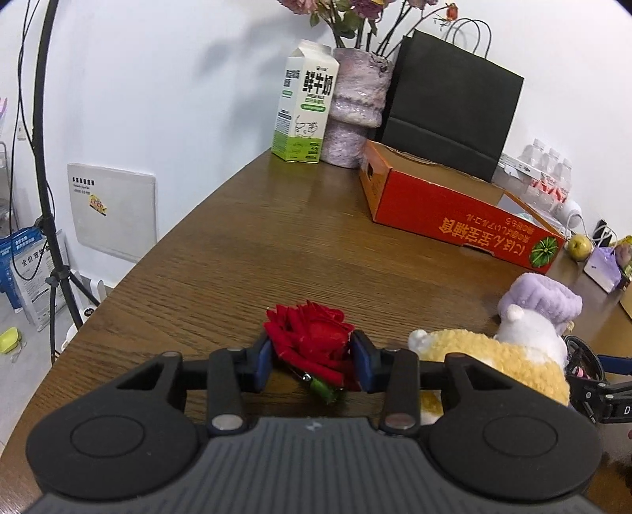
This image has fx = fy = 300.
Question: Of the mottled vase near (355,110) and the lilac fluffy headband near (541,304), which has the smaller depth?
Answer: The lilac fluffy headband

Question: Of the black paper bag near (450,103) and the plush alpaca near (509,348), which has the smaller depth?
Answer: The plush alpaca

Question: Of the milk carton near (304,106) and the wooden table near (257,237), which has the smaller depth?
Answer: The wooden table

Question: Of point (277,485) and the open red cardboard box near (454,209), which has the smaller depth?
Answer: Point (277,485)

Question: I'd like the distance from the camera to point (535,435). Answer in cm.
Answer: 4.3 centimetres

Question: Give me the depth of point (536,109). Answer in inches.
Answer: 20.1 inches

